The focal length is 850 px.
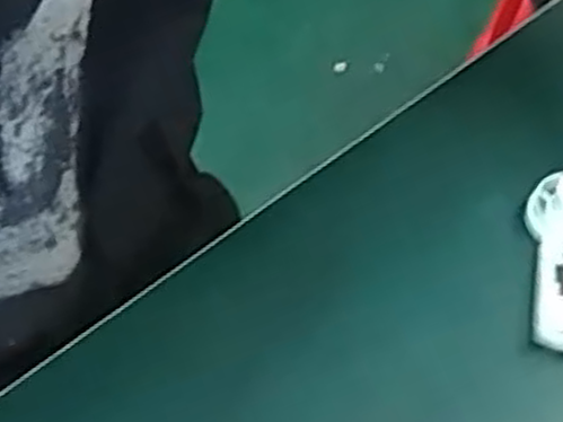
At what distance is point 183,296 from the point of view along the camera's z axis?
1.365 feet

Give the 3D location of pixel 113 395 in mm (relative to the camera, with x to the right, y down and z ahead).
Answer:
(-79, 87, 397)

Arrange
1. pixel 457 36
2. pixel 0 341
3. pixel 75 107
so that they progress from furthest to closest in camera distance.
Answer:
pixel 457 36
pixel 0 341
pixel 75 107

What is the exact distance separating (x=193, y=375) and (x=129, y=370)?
0.101 ft

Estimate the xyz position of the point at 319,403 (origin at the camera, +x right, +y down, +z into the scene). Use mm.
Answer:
(18, 90, 406)

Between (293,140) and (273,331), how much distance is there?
1174 mm

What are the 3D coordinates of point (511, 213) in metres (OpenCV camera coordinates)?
(0.120, 0.001, 0.456)

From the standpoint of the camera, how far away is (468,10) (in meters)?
1.530

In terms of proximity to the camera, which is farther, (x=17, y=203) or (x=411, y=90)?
(x=411, y=90)

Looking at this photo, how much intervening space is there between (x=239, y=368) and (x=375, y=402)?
6.5 centimetres

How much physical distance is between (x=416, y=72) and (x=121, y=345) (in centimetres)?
123.2

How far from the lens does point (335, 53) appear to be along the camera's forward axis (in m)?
1.578

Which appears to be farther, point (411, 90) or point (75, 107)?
point (411, 90)

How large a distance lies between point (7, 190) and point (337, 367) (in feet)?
0.574

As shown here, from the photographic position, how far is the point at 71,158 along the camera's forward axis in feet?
1.316

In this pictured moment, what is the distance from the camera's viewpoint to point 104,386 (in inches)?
15.66

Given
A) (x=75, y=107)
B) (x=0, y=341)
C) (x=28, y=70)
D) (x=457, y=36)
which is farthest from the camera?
(x=457, y=36)

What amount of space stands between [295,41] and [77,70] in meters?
1.261

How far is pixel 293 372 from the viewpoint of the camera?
410 mm

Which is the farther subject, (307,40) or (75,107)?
(307,40)

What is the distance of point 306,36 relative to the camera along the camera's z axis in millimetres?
1597

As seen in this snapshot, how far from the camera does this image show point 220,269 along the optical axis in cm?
42.3

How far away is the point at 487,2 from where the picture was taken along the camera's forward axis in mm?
1517
